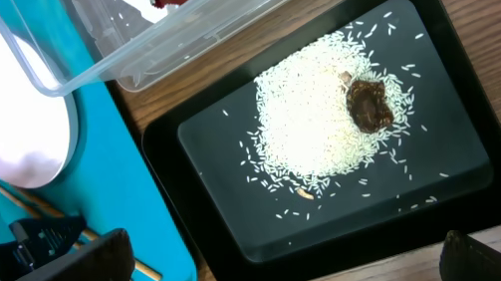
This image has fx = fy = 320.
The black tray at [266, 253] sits 25.5 cm from the gripper's fingertips.
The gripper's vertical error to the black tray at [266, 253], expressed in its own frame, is 18.3 cm down.
